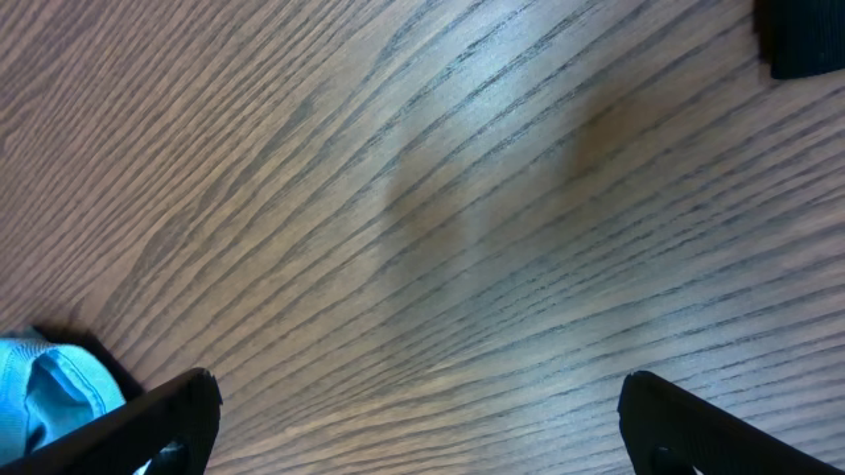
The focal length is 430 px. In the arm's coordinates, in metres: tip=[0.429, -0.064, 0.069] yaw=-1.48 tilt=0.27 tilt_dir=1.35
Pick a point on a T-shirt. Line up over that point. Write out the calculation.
T-shirt: at (46, 395)
Going straight down, the gripper lands at: (471, 261)
Offset right in the image ≈ -0.234 m
Offset up in the image ≈ -0.103 m
Image right, in the arm's axes = (cos(yaw), sin(yaw)) = (cos(-1.48), sin(-1.48)) = (0.091, -0.996)
Image up, in the arm's axes = (-sin(yaw), cos(yaw)) = (0.996, 0.091)
Move = offset right * image right + offset up * image up = -0.234 * (0.091, -0.996) + (-0.103) * (0.996, 0.091) = (-0.124, 0.224) m
New position = tip + move = (0.429, -0.064) + (-0.124, 0.224) = (0.305, 0.160) m
Length of the move = sqrt((-0.124)^2 + 0.224^2) = 0.256 m
Lined up before moving (within 0.02 m)? 0.256 >= 0.02, so no
